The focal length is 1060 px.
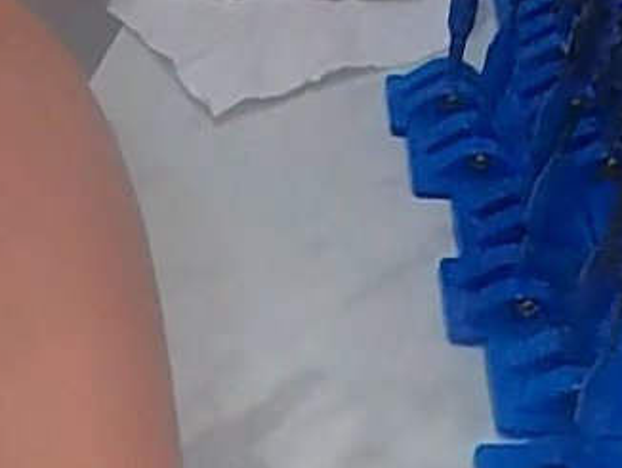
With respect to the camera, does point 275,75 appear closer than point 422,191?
No

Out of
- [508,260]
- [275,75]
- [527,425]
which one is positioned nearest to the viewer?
[527,425]

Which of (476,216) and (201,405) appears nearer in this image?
(201,405)

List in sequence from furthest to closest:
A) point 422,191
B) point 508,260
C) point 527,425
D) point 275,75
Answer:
point 275,75 → point 422,191 → point 508,260 → point 527,425

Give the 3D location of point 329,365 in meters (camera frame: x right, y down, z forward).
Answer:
(0.005, 0.039, 0.317)

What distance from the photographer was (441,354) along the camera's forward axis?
32.1 centimetres

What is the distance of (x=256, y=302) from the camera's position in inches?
13.28

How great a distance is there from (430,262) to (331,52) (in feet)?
0.413

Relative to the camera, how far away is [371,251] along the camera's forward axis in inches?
14.03

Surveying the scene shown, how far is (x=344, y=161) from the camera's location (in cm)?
39.2

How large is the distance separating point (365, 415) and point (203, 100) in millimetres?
156

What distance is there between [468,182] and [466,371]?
0.263 ft

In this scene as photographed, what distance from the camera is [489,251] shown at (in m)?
0.340

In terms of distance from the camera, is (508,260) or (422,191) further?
(422,191)

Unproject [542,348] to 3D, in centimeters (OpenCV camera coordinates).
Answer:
(6.7, 3.3, 30.7)

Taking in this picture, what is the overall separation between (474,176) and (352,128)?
5.8cm

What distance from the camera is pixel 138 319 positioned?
270 millimetres

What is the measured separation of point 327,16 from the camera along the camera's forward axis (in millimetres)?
460

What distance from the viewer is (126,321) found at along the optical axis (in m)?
0.267

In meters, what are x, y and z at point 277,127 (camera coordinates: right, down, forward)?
(-0.013, -0.040, 0.403)

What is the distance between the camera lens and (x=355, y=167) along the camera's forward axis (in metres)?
0.389

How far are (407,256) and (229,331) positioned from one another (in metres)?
0.066

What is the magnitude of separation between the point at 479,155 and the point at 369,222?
0.045 metres
